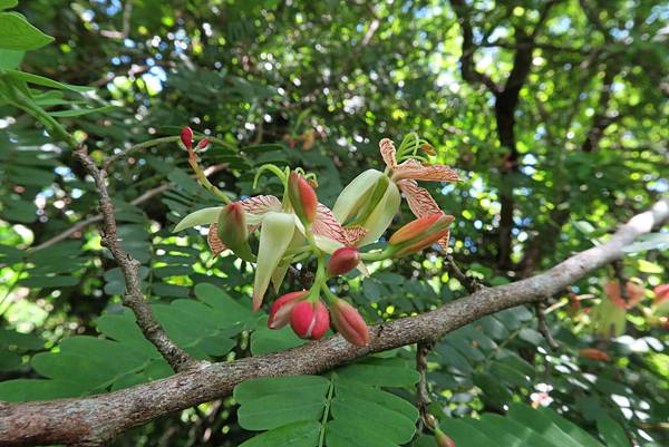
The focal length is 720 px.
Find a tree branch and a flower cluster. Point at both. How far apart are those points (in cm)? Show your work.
Tree branch: at (132, 273), depth: about 11.4 cm
Flower cluster: at (325, 232), depth: about 12.0 cm
Gap in the image plane: about 3.1 cm
Depth gap = 12.0 - 11.4 = 0.6 cm
Distance = sqrt(gap in the image plane^2 + depth gap^2) = sqrt(3.1^2 + 0.6^2) = 3.2 cm
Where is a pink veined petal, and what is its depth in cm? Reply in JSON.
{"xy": [422, 203], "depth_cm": 13.4}
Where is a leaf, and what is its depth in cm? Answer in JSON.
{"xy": [280, 400], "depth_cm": 10.9}
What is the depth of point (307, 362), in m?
0.117
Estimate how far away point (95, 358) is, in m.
0.123
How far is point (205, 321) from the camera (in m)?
0.138
